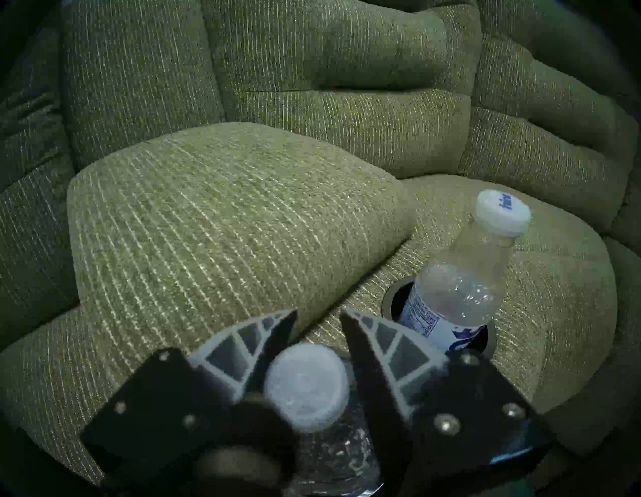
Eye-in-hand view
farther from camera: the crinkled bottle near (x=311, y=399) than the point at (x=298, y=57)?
No
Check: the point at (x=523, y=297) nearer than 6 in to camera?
No
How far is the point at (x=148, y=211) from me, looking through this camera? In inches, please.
Approx. 6.6 in
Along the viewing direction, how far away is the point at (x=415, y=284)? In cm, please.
Approx. 20.1 cm
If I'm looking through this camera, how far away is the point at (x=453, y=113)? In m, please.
Approx. 0.557 m
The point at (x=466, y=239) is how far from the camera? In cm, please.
Approx. 15.7 cm
